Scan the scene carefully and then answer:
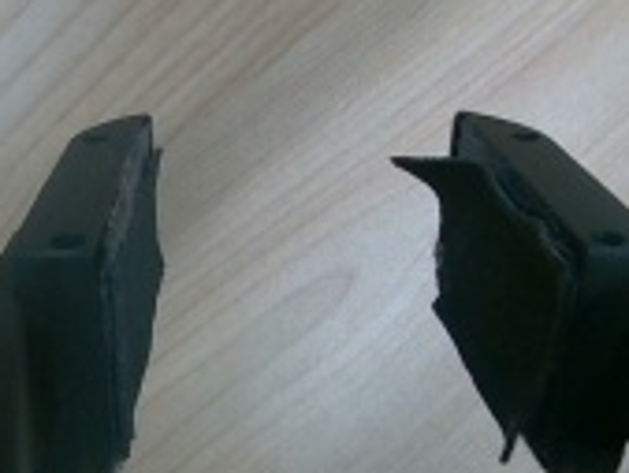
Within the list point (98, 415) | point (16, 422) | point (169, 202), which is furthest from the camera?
point (169, 202)

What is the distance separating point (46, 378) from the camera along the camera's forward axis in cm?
8.2

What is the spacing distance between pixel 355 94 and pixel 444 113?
0.071ft

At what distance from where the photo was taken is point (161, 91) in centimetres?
17.6

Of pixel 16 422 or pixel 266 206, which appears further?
pixel 266 206

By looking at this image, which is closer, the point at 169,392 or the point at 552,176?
the point at 552,176

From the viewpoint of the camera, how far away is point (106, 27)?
6.83 inches

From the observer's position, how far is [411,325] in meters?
0.189

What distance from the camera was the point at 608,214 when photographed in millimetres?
88

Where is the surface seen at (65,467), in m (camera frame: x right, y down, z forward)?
(-0.027, 0.025, 0.086)

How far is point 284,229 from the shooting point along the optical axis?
182mm

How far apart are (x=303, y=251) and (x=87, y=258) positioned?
10.5cm

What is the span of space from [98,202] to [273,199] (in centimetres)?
9.3

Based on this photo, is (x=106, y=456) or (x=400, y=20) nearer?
(x=106, y=456)

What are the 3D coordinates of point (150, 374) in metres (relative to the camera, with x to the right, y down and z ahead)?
(-0.036, 0.030, 0.176)

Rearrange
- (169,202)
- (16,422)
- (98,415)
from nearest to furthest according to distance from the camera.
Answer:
(16,422), (98,415), (169,202)

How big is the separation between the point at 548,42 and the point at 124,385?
0.147 meters

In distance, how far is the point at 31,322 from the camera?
0.080m

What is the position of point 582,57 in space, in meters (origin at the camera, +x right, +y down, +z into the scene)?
(0.064, -0.043, 0.198)

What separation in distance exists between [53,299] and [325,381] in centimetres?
11.1

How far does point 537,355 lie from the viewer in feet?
0.291

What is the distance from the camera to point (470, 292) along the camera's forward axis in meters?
0.109

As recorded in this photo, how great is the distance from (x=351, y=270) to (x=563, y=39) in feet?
0.250
